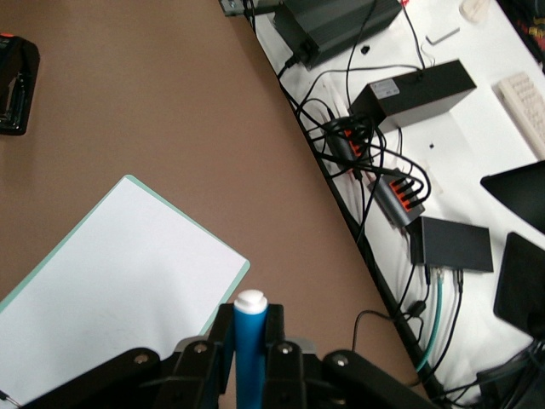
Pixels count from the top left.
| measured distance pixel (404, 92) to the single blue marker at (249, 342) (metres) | 0.543 |
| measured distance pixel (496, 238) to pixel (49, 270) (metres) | 0.741 |
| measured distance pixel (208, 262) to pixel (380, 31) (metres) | 0.584 |
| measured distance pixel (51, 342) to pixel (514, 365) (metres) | 0.703 |
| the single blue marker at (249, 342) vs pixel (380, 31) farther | pixel (380, 31) |
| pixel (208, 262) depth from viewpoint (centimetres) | 46.6 |
